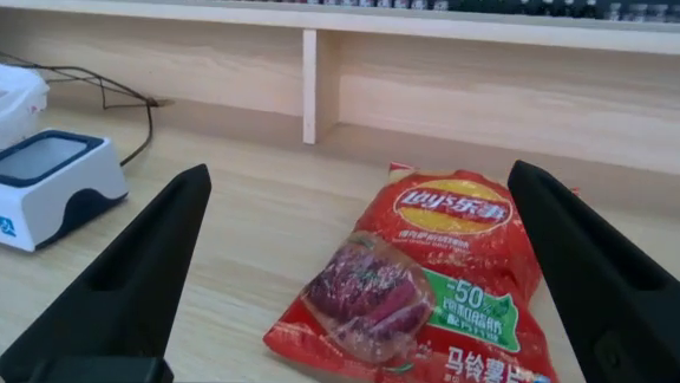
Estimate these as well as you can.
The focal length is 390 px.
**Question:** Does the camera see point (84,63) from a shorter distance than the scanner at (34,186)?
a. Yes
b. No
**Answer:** b

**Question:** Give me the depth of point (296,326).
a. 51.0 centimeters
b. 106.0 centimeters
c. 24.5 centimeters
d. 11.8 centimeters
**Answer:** c

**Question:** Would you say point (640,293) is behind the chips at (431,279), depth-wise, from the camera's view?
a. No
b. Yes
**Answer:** a

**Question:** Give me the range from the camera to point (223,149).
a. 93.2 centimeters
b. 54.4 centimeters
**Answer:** b

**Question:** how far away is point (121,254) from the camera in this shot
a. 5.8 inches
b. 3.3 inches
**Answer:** b

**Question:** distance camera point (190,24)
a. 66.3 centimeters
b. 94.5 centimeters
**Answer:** a

